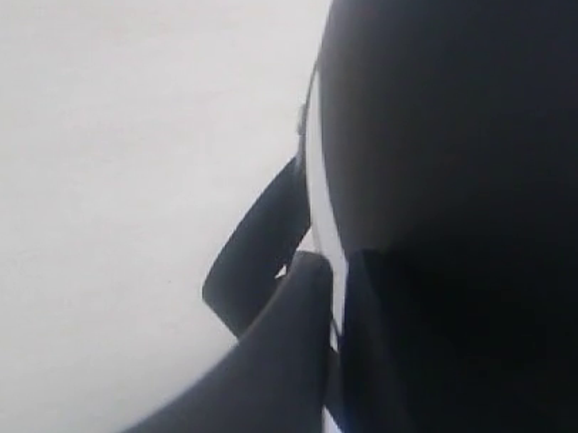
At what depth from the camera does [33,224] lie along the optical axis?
0.425 m

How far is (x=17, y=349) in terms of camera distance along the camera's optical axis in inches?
15.30

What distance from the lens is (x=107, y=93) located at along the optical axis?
484 mm

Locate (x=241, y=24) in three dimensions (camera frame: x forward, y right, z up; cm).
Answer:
(54.9, -3.8, 15.2)

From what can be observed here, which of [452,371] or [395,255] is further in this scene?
[395,255]

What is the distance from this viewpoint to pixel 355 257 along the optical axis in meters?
0.116

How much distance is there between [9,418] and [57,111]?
0.627 ft

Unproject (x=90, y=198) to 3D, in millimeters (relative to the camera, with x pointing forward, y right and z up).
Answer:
(441, -120, 12)

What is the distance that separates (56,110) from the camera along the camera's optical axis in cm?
46.6

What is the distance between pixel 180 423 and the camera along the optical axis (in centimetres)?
6.8

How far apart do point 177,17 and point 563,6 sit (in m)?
0.480

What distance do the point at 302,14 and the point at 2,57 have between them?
230mm

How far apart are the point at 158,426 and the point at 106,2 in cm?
50.6

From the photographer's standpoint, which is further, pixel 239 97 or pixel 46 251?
pixel 239 97

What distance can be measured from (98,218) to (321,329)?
1.195 feet

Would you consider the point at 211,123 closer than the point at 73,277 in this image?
No

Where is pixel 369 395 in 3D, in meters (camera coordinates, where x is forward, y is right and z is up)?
(0.088, 0.010, -0.022)

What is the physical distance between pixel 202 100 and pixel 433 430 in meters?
0.453

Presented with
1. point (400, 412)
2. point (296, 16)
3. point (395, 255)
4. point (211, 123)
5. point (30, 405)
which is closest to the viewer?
point (400, 412)

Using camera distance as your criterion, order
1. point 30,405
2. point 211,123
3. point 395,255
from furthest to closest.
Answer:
point 211,123 > point 30,405 > point 395,255

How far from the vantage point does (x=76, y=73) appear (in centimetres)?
48.5

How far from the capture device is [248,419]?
6.9 centimetres

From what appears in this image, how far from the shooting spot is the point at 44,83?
1.558 feet
